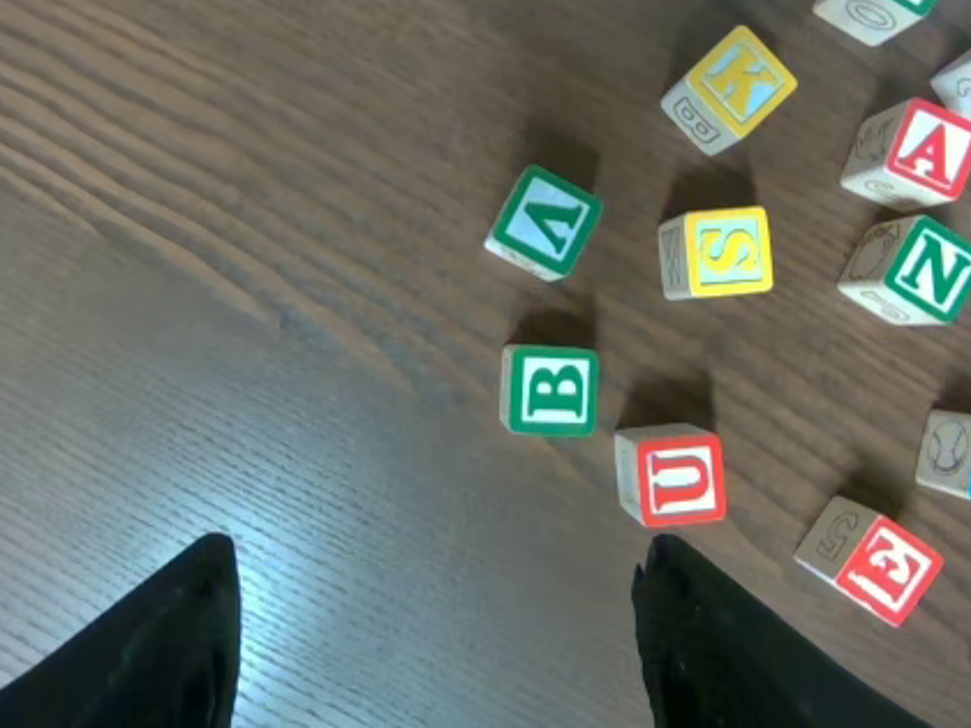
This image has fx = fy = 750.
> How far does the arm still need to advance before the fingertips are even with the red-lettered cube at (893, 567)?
That'd be 12.6 cm.
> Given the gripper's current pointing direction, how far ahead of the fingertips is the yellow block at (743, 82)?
20.3 cm.
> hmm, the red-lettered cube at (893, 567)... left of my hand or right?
Easy: right.
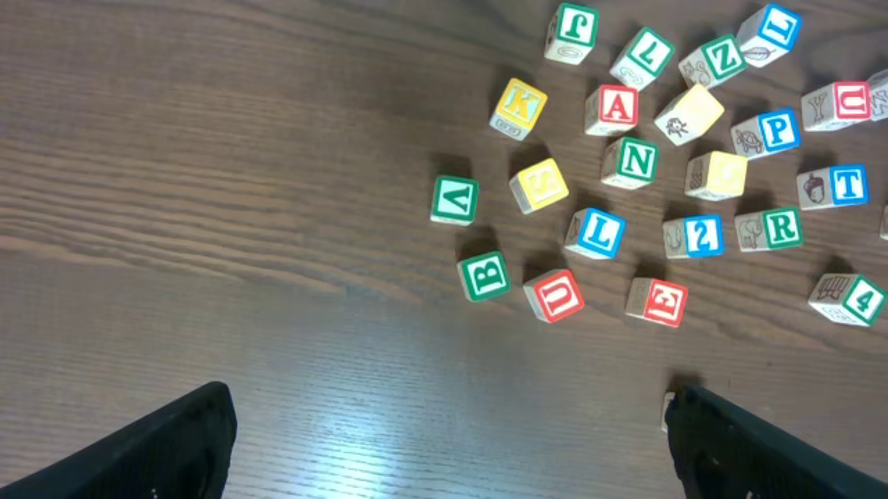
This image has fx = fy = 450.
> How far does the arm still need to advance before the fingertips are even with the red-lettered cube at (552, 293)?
That'd be 20.7 cm.
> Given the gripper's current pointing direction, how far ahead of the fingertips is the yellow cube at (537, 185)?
24.3 cm.
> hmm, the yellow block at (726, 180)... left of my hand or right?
Easy: right.
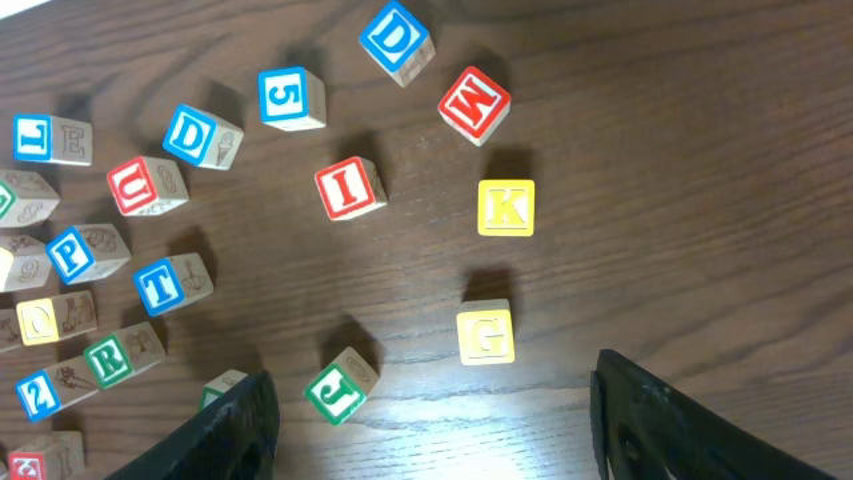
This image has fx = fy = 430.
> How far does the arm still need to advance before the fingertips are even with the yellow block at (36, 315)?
That'd be 17.2 cm.
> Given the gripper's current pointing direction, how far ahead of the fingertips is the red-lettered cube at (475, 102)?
17.3 cm.
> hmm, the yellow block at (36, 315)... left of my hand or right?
Easy: left.
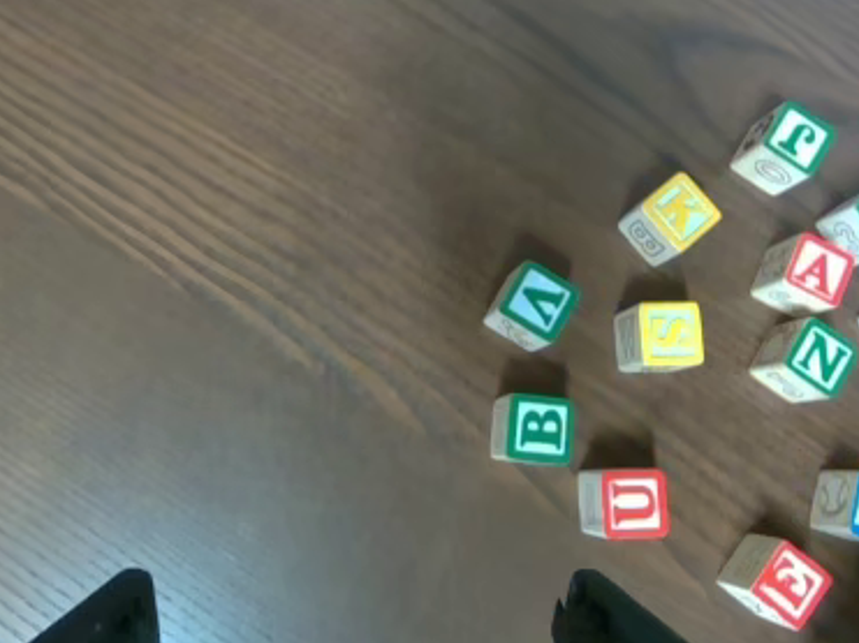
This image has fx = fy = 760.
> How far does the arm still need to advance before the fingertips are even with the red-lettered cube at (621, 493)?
That'd be 20.7 cm.
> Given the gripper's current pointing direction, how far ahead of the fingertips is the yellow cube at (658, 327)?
25.2 cm.
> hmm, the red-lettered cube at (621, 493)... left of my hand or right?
Easy: right.
